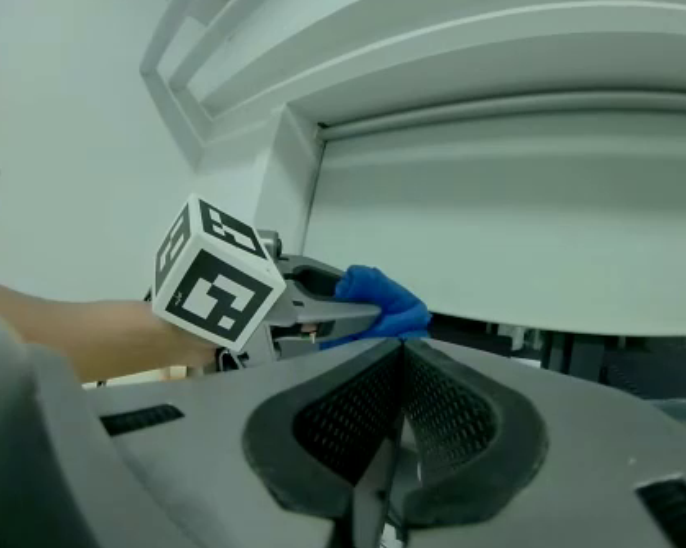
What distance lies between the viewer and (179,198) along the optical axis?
1.29 metres

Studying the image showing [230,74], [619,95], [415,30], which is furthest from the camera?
[230,74]

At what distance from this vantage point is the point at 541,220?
0.45m

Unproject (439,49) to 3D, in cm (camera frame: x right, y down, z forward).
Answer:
(20.6, -53.5, 41.0)

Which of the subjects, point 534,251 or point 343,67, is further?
point 343,67

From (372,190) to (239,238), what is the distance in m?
0.66

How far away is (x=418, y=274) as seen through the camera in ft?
2.16

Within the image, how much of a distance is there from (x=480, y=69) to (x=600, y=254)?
1.779 ft

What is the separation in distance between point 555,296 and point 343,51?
3.247 feet

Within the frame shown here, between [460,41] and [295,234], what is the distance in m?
0.83

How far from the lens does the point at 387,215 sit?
73.0cm

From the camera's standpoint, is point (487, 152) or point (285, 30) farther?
point (285, 30)

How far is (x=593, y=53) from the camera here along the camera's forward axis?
0.22m

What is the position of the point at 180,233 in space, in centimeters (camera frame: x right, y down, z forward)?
(-10.4, -2.2, 15.2)

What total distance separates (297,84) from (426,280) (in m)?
0.84

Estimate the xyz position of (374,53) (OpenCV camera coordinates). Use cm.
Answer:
(5.7, -63.5, 54.4)

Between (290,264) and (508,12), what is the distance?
2.453 feet

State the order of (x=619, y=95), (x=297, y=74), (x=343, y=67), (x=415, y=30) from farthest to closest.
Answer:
(x=297, y=74), (x=343, y=67), (x=415, y=30), (x=619, y=95)

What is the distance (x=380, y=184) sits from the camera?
0.75 metres

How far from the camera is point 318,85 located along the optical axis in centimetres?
68.7

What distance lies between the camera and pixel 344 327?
23.4 centimetres

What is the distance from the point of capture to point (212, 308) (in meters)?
0.16

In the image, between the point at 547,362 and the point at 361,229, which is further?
the point at 361,229
